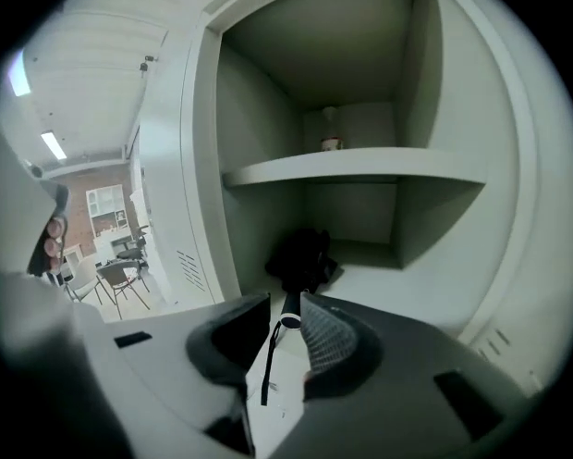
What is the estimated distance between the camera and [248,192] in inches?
8.74

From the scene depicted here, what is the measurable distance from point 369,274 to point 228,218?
0.979ft

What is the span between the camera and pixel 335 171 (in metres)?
0.11

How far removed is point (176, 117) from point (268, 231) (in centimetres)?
24.5

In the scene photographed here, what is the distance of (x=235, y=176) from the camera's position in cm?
16.2

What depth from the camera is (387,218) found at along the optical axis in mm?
375

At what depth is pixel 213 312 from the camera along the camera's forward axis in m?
0.07

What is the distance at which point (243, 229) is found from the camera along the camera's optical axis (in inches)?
8.75

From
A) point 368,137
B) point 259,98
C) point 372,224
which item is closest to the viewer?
point 259,98

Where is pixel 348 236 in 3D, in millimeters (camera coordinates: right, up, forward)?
(211, -24, 450)

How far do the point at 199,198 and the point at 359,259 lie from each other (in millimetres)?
364

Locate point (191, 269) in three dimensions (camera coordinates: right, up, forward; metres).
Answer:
(-0.147, -0.063, 0.188)

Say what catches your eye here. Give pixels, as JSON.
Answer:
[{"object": "open locker", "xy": [424, 103]}]

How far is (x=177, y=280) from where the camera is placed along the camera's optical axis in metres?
0.26

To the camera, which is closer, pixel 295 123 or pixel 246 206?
pixel 246 206

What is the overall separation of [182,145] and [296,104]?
366mm

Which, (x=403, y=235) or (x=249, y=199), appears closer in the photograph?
(x=249, y=199)

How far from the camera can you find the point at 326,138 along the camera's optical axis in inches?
12.88
